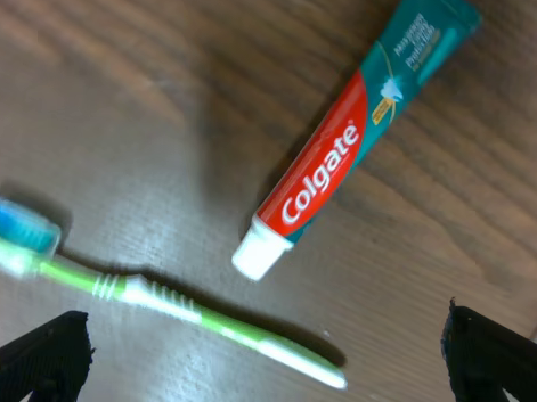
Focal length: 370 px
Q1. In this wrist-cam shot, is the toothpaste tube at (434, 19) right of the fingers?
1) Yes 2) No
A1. 1) Yes

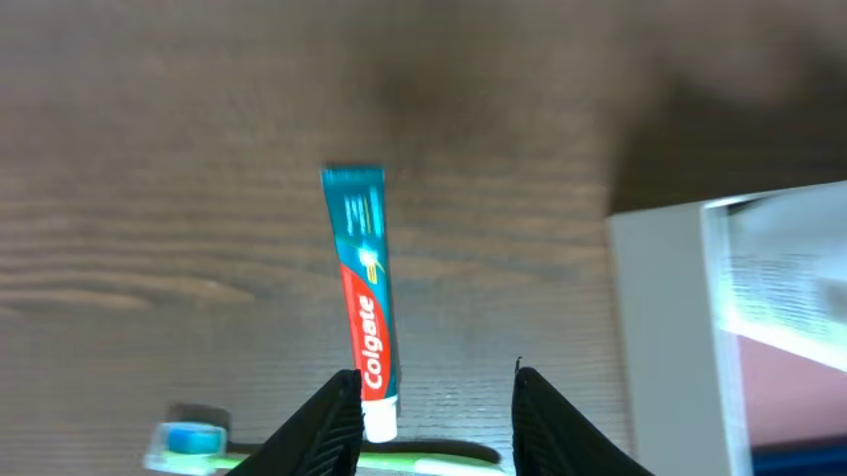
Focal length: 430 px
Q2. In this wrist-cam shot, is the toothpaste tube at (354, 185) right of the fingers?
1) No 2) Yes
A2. 1) No

